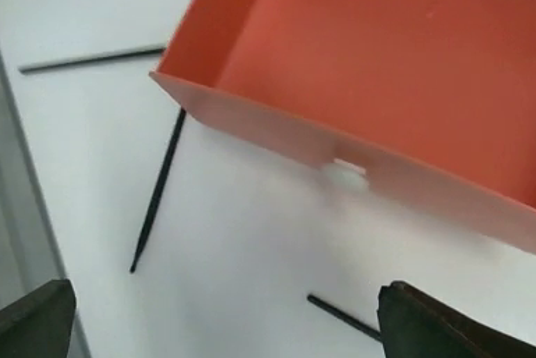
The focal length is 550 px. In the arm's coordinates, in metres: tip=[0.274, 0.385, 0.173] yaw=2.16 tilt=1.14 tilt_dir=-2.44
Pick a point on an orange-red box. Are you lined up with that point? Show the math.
Orange-red box: at (450, 36)
Spot straight below the gripper: (304, 332)
Gap right in the image ≈ 0.097 m
Gap up in the image ≈ 0.170 m
Image right, in the arm's axes = (cos(yaw), sin(yaw)) = (cos(2.16), sin(2.16)) = (-0.556, 0.831)
Image up, in the arm's axes = (-sin(yaw), cos(yaw)) = (-0.831, -0.556)
Move = gap right × image right + gap up × image up = 0.097 × (-0.556, 0.831) + 0.170 × (-0.831, -0.556) = (-0.195, -0.014) m
New position = tip + move = (0.274, 0.385) + (-0.195, -0.014) = (0.079, 0.371) m
Distance to move = √((-0.195)² + (-0.014)²) = 0.196 m
Lined up (within 0.02 m)? 0.196 ≥ 0.02, so no
